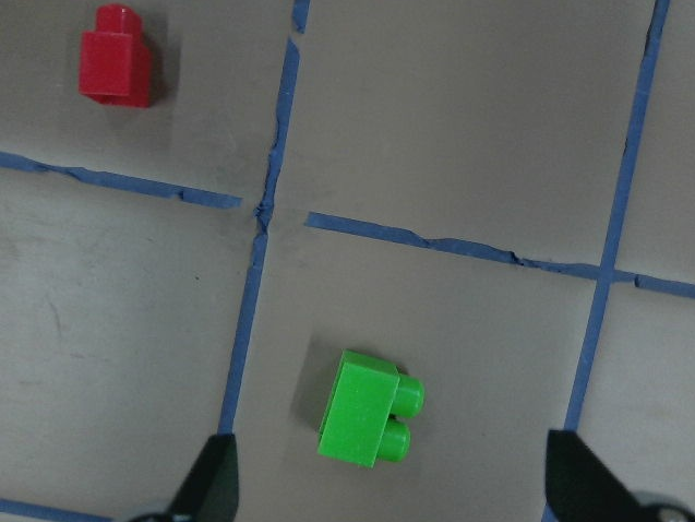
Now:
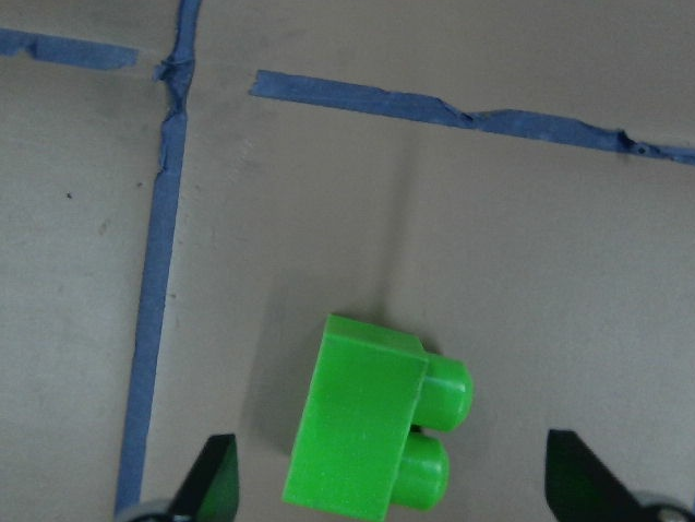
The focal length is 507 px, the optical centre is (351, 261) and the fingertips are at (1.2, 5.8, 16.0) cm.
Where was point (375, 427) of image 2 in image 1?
[370, 414]
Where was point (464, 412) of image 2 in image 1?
[419, 407]
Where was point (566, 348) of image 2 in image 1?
[480, 372]
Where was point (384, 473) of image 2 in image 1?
[374, 440]
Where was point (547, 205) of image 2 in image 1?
[470, 292]
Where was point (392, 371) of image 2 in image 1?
[379, 384]
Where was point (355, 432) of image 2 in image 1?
[358, 417]
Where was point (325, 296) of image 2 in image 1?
[342, 339]
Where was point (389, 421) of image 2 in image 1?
[377, 411]
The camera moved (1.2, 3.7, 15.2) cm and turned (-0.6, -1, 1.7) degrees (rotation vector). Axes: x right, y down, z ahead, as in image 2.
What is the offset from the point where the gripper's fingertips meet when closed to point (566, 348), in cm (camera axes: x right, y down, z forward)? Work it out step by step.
In image 1: (480, 372)
Lens distortion: small
With the camera's turn undone = (480, 372) rotated by (0.6, 1, -1.7) degrees = (492, 363)
Disparity in x = 492 − 566 = -74 px
Pixels from centre = 492 − 351 = 141 px
Depth = (focal length × move right − pixels from centre × move ahead) ÷ disparity = (507 × 1.2 − 141 × 15.2) ÷ (-74) = (608.4 − 2143.2) ÷ (-74) = -1534.8 ÷ (-74) = 20.7 cm
Right of the camera = (x − centre x) × depth ÷ focal length = (566 − 351) × 20.7 ÷ 507 = 8.8 cm
Down from the camera = (y − centre y) × depth ÷ focal length = (348 − 261) × 20.7 ÷ 507 = 3.6 cm
From the fingertips = (right, down, depth) − fingertips = (8.8, 3.6, 20.7) − (1.2, 5.8, 16.0) = (7.6, -2.2, 4.7) cm
Between the fingers? no
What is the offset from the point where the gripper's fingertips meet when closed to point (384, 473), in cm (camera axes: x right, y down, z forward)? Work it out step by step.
In image 1: (374, 440)
Lens distortion: small
With the camera's turn undone = (374, 440) rotated by (0.6, 1, -1.7) degrees = (388, 433)
Disparity in y = 433 − 473 = -40 px
Pixels from centre = 433 − 261 = 172 px
Depth = (focal length × move down − pixels from centre × move ahead) ÷ disparity = (507 × 3.7 − 172 × 15.2) ÷ (-40) = (1875.9 − 2614.4) ÷ (-40) = -738.5 ÷ (-40) = 18.5 cm
Right of the camera = (x − centre x) × depth ÷ focal length = (384 − 351) × 18.5 ÷ 507 = 1.2 cm
Down from the camera = (y − centre y) × depth ÷ focal length = (473 − 261) × 18.5 ÷ 507 = 7.7 cm
From the fingertips = (right, down, depth) − fingertips = (1.2, 7.7, 18.5) − (1.2, 5.8, 16.0) = (0.0, 1.9, 2.5) cm
Between the fingers? no
